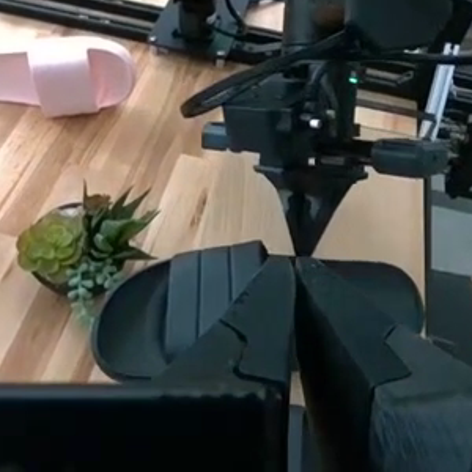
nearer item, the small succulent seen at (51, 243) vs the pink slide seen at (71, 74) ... The small succulent
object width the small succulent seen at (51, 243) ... 61 mm
